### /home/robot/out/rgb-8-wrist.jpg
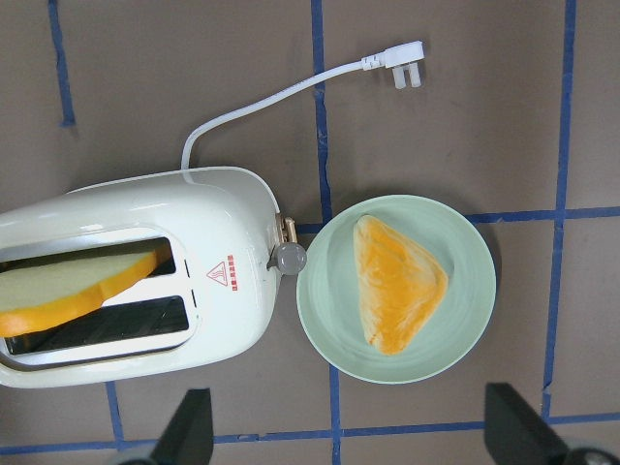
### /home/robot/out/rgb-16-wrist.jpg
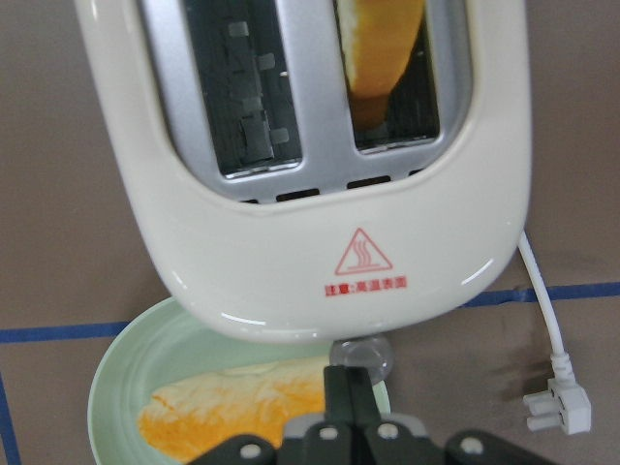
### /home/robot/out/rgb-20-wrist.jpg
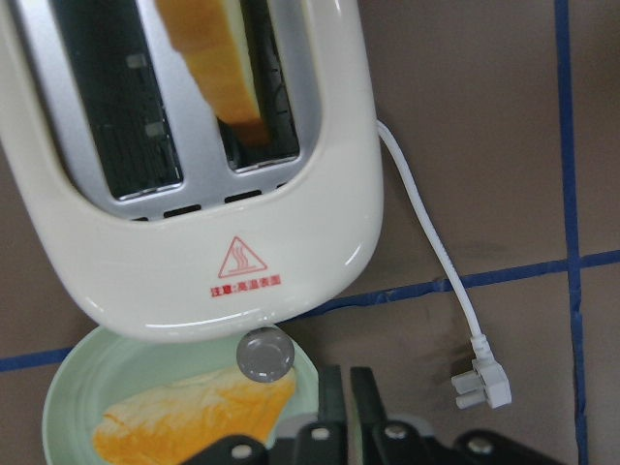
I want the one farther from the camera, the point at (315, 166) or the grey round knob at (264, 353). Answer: the grey round knob at (264, 353)
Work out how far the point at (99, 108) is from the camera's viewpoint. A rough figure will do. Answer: 16 cm
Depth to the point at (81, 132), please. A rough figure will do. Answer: 15 cm
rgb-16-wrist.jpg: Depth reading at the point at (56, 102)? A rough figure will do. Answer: 28 cm
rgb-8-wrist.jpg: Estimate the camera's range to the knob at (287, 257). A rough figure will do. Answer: 32 cm
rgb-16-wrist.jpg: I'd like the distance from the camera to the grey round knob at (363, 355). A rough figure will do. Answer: 17 cm
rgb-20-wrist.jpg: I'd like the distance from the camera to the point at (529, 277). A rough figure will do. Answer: 34 cm
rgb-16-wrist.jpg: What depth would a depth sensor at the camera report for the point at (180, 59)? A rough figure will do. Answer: 13 cm
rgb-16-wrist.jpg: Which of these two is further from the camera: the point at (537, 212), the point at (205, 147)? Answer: the point at (537, 212)
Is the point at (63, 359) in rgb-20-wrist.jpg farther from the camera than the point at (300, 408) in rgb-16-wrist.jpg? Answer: yes
